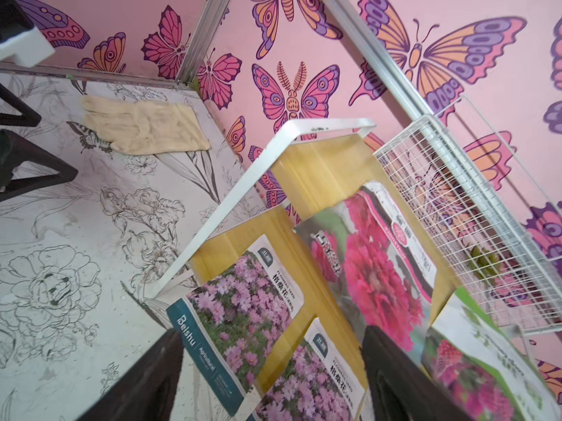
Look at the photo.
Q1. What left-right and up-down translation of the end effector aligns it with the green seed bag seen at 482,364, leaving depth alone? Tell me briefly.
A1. About 16 cm to the right and 9 cm down.

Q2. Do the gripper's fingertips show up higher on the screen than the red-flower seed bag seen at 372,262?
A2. No.

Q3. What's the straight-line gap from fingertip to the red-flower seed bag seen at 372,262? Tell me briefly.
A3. That's about 11 cm.

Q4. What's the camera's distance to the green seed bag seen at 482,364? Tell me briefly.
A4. About 18 cm.

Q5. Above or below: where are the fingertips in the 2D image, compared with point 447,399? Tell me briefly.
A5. The fingertips appear above point 447,399 in the 2D image.

